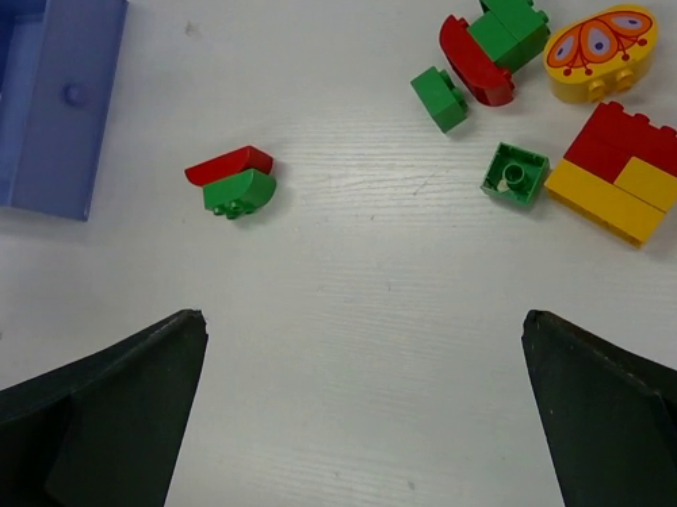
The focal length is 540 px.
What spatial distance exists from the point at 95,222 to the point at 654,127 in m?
0.458

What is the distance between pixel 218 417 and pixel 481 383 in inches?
8.08

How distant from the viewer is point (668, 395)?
8.1 cm

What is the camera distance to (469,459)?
331 mm

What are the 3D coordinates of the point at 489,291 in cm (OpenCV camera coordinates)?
(9.7, 2.4, 33.9)

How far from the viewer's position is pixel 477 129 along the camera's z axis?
1.168 ft

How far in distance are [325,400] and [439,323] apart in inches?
3.91

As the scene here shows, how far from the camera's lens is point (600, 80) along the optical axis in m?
0.301

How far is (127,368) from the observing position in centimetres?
10.6

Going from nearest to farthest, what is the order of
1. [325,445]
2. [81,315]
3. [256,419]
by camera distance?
[325,445]
[256,419]
[81,315]

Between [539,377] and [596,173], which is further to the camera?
[596,173]

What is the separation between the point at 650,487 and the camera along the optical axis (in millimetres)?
80

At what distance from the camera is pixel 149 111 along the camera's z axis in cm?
49.2

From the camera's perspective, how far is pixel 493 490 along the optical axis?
12.70 inches

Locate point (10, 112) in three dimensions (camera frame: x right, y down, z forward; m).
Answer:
(-0.349, -0.150, 0.575)

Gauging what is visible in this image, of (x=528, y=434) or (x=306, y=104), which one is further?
(x=306, y=104)

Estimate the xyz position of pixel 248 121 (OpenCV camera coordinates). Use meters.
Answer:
(-0.074, -0.109, 0.441)

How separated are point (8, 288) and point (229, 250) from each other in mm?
271

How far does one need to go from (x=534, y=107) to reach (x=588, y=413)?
28.1cm

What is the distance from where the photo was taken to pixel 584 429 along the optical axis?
0.344 feet

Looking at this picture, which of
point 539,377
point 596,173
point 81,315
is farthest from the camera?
point 81,315

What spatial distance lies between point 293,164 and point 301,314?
0.382 ft
